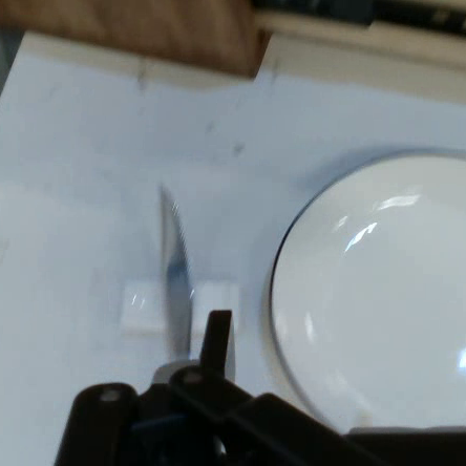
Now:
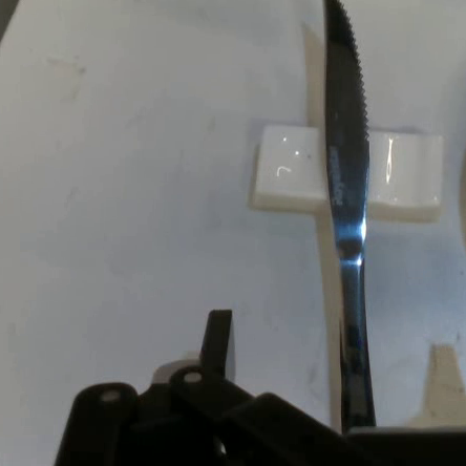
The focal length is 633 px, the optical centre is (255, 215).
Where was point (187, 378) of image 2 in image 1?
on the gripper
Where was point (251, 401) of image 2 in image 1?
on the gripper
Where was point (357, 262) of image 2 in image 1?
hidden
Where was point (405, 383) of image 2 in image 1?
hidden
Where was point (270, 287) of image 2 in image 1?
hidden
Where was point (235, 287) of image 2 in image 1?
hidden
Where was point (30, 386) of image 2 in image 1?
out of view
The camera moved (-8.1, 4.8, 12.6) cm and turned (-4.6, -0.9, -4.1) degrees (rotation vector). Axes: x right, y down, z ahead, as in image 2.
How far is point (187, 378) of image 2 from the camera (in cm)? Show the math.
Match in image 1: it moves with the camera, so can't triangulate
Estimated depth: about 12.7 cm
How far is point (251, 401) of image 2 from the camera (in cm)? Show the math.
Match in image 1: it moves with the camera, so can't triangulate
Estimated depth: about 11.4 cm
